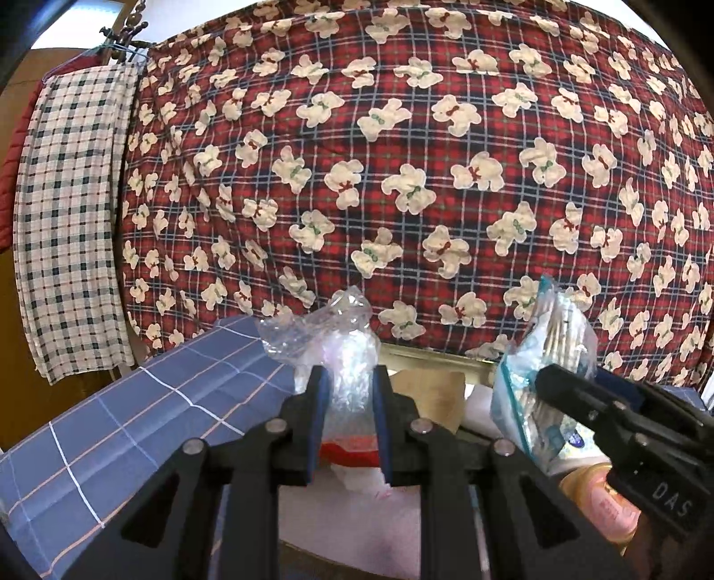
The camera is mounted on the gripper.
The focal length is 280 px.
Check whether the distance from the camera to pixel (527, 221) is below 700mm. yes
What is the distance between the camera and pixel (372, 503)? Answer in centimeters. around 17.8cm
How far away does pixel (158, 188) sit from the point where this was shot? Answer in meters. around 0.534m
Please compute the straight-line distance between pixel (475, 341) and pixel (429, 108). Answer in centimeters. around 36.7cm
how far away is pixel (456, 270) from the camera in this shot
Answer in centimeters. around 37.4cm
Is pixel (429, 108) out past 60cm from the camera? no
